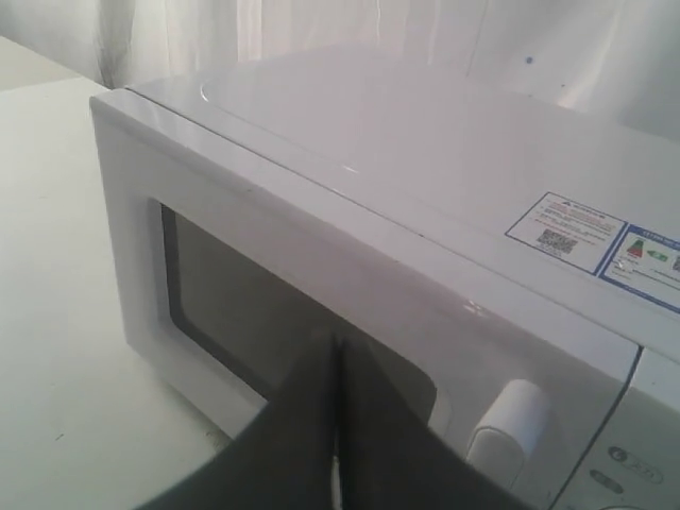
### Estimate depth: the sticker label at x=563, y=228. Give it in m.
0.269 m.

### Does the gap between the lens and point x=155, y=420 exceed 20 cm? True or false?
True.

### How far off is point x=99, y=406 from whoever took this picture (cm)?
45.6 cm.

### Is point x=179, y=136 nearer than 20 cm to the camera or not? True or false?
False.

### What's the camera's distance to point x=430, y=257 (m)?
0.239 m.

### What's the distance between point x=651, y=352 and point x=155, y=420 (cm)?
38.8 cm.

